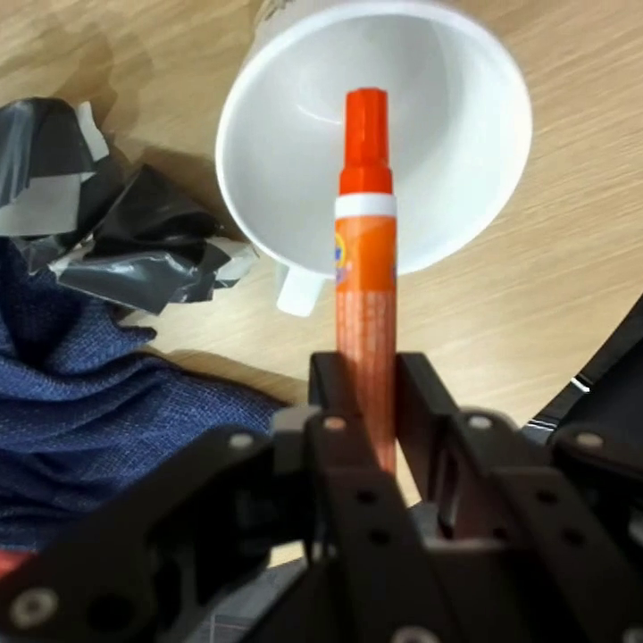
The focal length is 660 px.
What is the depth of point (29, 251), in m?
0.295
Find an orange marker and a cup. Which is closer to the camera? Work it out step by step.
Orange marker: pixel (366, 260), depth ≈ 16.2 cm
Cup: pixel (475, 179), depth ≈ 21.9 cm
Depths: 16.2 < 21.9
Closer to the camera: orange marker
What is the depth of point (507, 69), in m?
0.178
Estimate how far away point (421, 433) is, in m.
0.140
